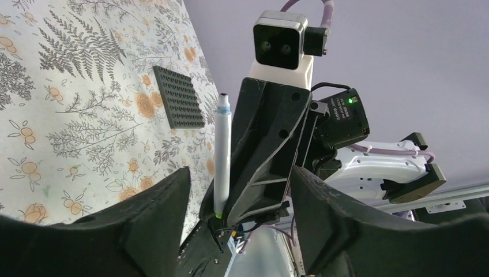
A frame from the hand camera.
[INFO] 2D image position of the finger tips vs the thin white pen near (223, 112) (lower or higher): Lower.
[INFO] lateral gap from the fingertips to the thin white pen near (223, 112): Left by 9 mm.
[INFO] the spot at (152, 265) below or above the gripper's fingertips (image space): Below.
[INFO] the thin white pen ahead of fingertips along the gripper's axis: 12 mm.
